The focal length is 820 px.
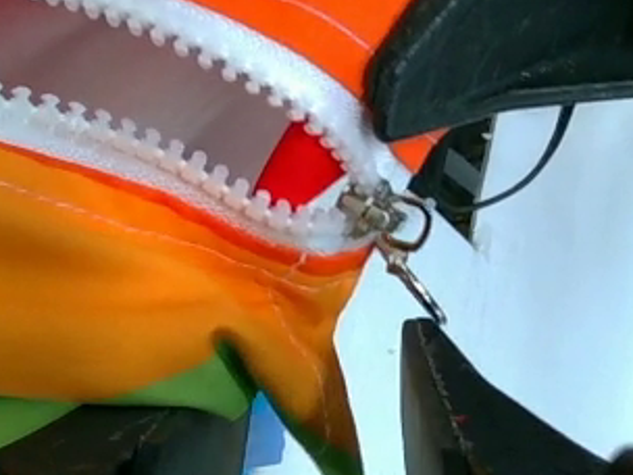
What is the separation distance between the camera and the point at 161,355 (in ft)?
0.358

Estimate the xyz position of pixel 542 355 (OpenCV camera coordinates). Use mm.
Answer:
(144, 75, 515)

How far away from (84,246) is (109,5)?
0.099 feet

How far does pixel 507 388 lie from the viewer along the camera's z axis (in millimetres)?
485

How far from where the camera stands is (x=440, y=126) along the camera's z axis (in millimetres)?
126

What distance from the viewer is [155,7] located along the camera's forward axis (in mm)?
103

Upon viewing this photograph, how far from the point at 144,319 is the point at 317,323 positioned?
27mm

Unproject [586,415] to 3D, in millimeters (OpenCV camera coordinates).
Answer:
(179, 118, 532)

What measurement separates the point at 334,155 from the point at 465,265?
0.375 m

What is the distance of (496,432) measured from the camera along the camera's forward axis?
88 mm

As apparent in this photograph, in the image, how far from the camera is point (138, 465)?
8.1 centimetres

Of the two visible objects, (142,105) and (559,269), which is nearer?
(142,105)

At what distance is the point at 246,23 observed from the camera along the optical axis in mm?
106

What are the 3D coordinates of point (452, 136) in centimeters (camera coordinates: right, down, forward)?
(8.5, -6.3, 50.6)

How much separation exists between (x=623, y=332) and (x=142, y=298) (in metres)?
0.540

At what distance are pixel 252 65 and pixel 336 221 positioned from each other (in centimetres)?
2.5

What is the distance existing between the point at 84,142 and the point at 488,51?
0.062 meters

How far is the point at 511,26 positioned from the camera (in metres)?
0.128

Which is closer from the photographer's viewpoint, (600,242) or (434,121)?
(434,121)

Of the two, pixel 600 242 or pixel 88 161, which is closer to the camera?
pixel 88 161

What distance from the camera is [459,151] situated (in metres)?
0.508
